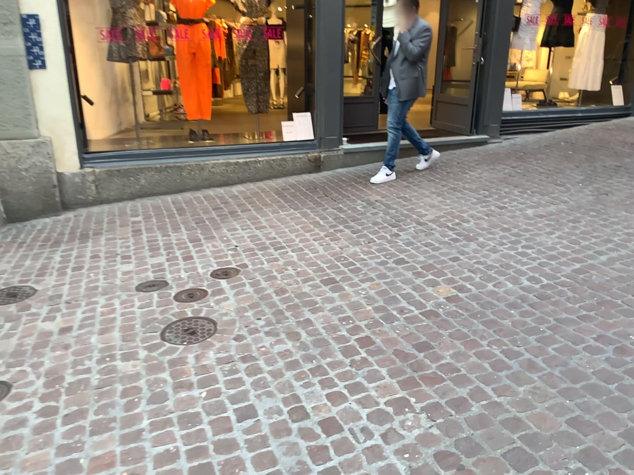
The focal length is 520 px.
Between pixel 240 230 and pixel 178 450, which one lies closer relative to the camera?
pixel 178 450

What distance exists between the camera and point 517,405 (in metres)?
2.05

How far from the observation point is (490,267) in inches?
129

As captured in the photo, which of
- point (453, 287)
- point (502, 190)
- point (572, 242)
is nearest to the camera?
point (453, 287)

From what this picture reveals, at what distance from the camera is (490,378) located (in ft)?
7.29

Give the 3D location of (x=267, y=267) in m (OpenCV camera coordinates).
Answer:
(-0.30, 0.20, 3.52)

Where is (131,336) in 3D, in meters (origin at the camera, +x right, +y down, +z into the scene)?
(-0.94, 0.52, 2.74)

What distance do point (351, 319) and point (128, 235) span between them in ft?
7.59

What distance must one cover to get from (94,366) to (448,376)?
1.64m

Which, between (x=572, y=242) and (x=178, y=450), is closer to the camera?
(x=178, y=450)

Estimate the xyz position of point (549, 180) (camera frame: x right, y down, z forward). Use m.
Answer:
(2.24, -0.54, 4.93)

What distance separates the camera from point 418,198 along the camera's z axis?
4727 millimetres

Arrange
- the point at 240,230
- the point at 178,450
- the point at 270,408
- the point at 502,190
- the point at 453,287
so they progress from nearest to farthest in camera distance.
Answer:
the point at 178,450 → the point at 270,408 → the point at 453,287 → the point at 240,230 → the point at 502,190

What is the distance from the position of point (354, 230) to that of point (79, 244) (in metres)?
2.16

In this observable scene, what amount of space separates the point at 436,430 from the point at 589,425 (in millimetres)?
557

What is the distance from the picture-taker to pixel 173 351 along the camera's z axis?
101 inches

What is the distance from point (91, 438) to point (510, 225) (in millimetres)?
3146

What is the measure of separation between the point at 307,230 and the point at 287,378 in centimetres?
196

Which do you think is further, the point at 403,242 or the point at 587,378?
the point at 403,242

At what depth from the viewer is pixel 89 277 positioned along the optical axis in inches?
139

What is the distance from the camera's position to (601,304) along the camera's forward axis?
2740 mm

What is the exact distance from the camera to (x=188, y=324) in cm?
284

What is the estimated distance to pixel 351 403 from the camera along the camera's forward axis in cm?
213
